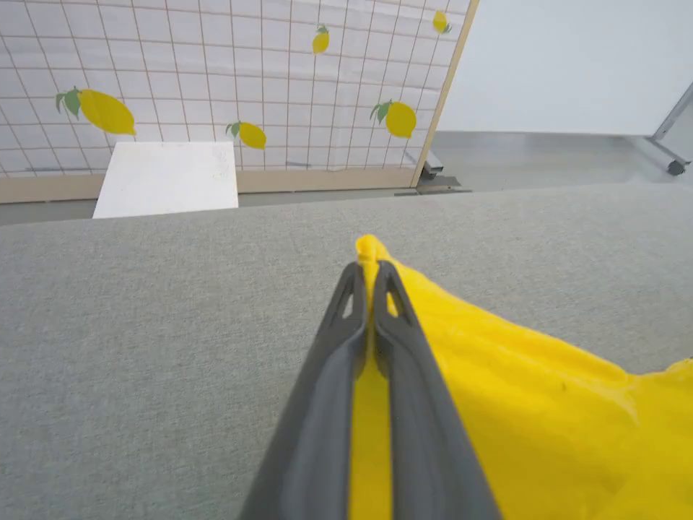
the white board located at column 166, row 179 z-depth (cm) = 64.6
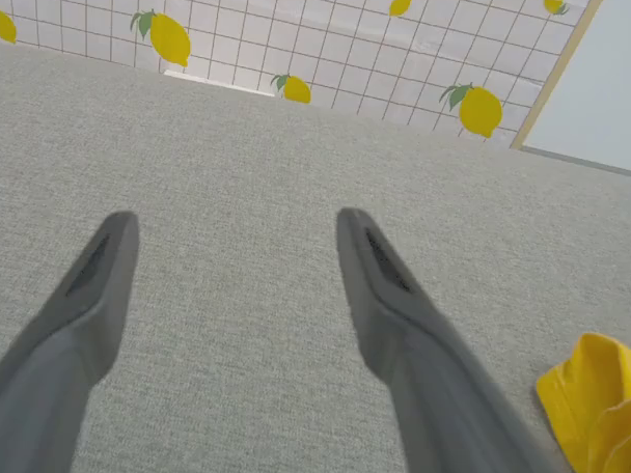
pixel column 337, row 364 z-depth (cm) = 23.4
